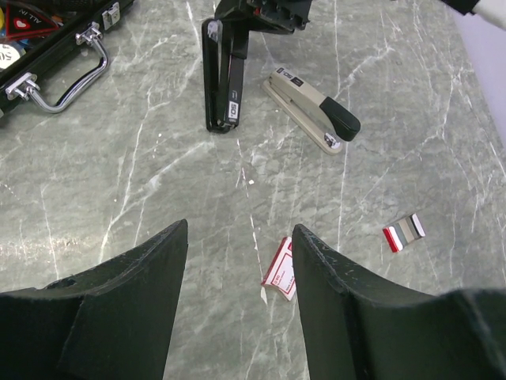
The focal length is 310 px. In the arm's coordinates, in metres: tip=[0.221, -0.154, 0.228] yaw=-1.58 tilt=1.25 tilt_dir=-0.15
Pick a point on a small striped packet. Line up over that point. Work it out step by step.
Small striped packet: pixel (404, 232)
Spot straight below the gripper: (170, 268)
Gap right in the image ≈ 0.346 m
Gap up in the image ≈ 0.069 m
Image right, in the arm's axes = (cos(yaw), sin(yaw)) = (cos(-1.58), sin(-1.58)) = (-0.009, -1.000)
Image up, in the arm's axes = (-sin(yaw), cos(yaw)) = (1.000, -0.009)
Move = gap right × image right + gap up × image up = 0.346 × (-0.009, -1.000) + 0.069 × (1.000, -0.009) = (0.066, -0.347) m
Goal = tip + move = (0.221, -0.154) + (0.066, -0.347) = (0.287, -0.501) m
Distance to move = √(0.066² + (-0.347)²) = 0.353 m
Lined up before the move (within 0.02 m)? 0.353 ≥ 0.02, so no
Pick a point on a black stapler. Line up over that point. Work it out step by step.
Black stapler: pixel (221, 79)
Spot straight below the gripper: (170, 268)
Gap right in the image ≈ 0.032 m
Gap up in the image ≈ 0.221 m
Image right, in the arm's axes = (cos(yaw), sin(yaw)) = (cos(-1.58), sin(-1.58)) = (-0.009, -1.000)
Image up, in the arm's axes = (-sin(yaw), cos(yaw)) = (1.000, -0.009)
Move = gap right × image right + gap up × image up = 0.032 × (-0.009, -1.000) + 0.221 × (1.000, -0.009) = (0.221, -0.034) m
Goal = tip + move = (0.221, -0.154) + (0.221, -0.034) = (0.442, -0.188) m
Distance to move = √(0.221² + (-0.034)²) = 0.224 m
Lined up before the move (within 0.02 m)? 0.224 ≥ 0.02, so no
